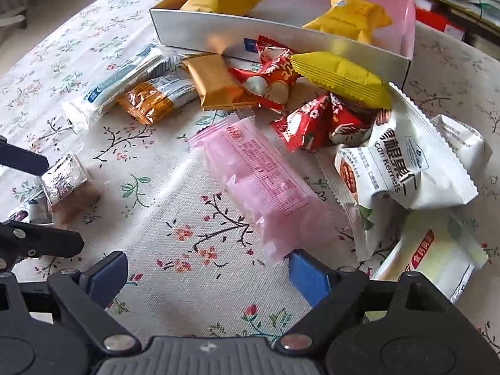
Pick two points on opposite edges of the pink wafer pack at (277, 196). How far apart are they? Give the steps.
Physical span ≈ 8.8 cm
Edge pixels: (227, 123), (311, 246)
Span in pixels = √((311 - 227)² + (246 - 123)²) = 149 px
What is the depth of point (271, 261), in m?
0.159
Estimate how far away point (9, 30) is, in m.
1.469
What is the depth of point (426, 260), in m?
0.130
